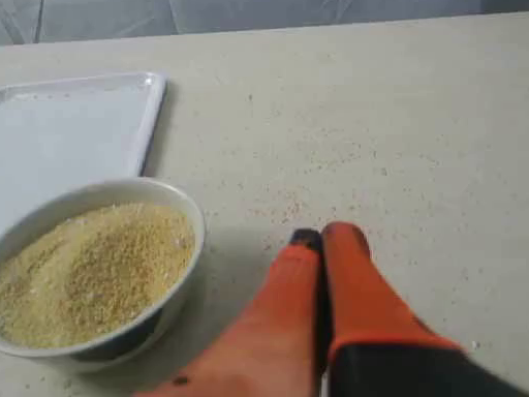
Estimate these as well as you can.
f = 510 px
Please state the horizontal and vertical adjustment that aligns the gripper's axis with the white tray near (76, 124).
9.1 inches to the left, 3.8 inches down

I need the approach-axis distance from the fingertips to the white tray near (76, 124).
14.6 inches

